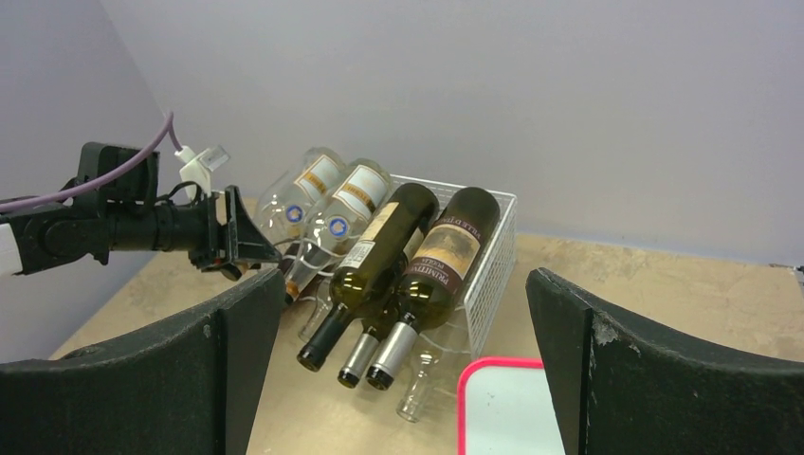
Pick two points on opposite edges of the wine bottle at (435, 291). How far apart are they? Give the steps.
Physical size ≈ 6.7 cm
Edges: (403, 275), (456, 302)
Apparent size = √((456 - 403)² + (302 - 275)²) = 59 px
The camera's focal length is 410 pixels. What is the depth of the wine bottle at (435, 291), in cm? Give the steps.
Depth = focal length × physical size / apparent size = 410 × 6.7 / 59 = 46.6 cm
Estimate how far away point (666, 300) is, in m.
0.596
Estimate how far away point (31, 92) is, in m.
0.658
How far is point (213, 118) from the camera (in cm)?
82.1
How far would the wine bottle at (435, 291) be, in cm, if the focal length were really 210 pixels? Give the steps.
Depth = focal length × physical size / apparent size = 210 × 6.7 / 59 = 23.8 cm
